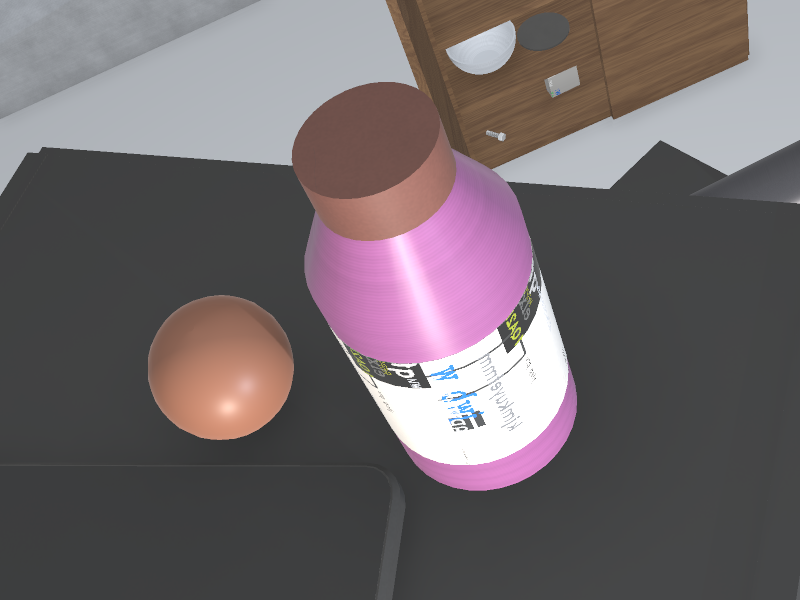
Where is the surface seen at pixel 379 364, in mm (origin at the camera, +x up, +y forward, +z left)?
(-14, 236, 4)

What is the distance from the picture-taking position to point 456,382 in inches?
9.36

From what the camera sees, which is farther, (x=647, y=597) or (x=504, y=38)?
(x=504, y=38)

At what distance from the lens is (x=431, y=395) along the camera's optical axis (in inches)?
9.52

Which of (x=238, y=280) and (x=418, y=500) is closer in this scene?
(x=418, y=500)

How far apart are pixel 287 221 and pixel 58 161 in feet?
0.349

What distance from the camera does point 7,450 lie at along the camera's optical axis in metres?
0.333

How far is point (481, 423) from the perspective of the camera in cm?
25.3

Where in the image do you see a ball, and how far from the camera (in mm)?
[220,367], 282 mm

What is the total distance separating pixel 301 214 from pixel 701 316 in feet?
0.436

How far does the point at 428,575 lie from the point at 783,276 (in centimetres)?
12.3

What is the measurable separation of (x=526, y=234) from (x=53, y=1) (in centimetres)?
260.9

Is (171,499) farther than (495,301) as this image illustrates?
Yes

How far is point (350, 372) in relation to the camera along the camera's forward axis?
1.029 ft

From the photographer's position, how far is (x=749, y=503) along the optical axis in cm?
25.9

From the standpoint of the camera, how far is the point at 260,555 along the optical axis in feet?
0.915

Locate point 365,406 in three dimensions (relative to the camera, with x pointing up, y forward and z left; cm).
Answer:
(-3.0, 30.6, 1.0)

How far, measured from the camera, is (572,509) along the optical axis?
271 millimetres
